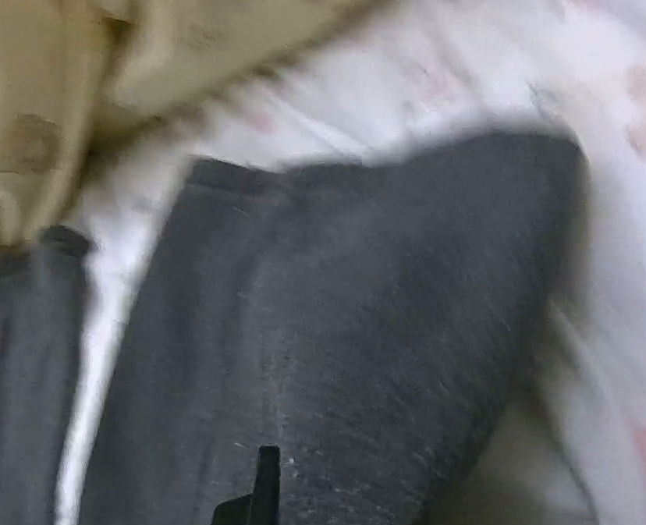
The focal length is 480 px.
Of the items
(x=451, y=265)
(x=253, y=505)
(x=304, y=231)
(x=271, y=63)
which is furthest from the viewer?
(x=271, y=63)

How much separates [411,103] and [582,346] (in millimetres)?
135

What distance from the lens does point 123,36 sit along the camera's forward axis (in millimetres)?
269

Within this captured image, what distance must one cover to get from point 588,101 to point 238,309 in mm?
173

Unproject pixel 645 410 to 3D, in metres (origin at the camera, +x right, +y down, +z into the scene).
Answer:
(0.096, 0.039, 0.114)

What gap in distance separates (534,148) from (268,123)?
6.20 inches

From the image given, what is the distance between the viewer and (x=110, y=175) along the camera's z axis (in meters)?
0.35

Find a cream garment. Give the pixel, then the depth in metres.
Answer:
[77,14], 0.245 metres

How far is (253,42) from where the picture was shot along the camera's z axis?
10.67 inches

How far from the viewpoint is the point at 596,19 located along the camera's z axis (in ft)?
0.58

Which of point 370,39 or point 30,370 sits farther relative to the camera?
point 30,370

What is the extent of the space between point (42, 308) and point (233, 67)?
22.7 centimetres

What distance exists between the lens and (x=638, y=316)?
0.13 m

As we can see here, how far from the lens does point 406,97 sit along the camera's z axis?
8.55 inches

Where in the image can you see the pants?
(352, 303)

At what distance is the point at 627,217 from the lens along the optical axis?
14.0cm

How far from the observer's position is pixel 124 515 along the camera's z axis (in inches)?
7.61

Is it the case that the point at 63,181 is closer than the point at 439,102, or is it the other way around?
the point at 439,102

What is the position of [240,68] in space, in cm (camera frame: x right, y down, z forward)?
(-5.0, -12.6, 28.9)
